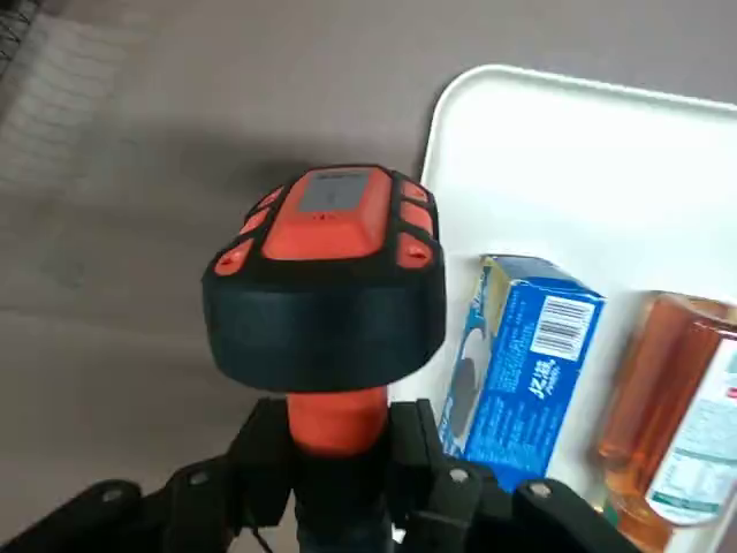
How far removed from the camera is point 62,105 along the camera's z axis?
28.4 cm

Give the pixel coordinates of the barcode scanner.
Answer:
(327, 275)

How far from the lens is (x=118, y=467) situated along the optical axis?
1.185ft

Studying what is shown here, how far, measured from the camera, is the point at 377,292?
0.280ft

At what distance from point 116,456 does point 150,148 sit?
0.814ft

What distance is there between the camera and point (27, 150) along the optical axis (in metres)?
0.294

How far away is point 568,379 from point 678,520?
4.52 inches

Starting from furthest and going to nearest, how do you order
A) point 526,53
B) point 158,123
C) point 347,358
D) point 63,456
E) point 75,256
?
1. point 63,456
2. point 75,256
3. point 158,123
4. point 526,53
5. point 347,358

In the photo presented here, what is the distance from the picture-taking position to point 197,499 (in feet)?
0.306

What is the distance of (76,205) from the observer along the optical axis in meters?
0.302

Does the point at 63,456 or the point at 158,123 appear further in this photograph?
the point at 63,456

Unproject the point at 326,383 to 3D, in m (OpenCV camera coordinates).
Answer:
(-0.009, 0.020, 0.089)

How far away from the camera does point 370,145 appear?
27.6cm

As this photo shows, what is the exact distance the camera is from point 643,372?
27.8 centimetres

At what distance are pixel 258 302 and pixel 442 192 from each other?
0.703 feet

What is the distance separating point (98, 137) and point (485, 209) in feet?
0.835

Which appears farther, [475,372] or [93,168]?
[93,168]

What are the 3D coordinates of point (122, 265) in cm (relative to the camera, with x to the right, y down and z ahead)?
(-17.6, -1.1, 31.2)
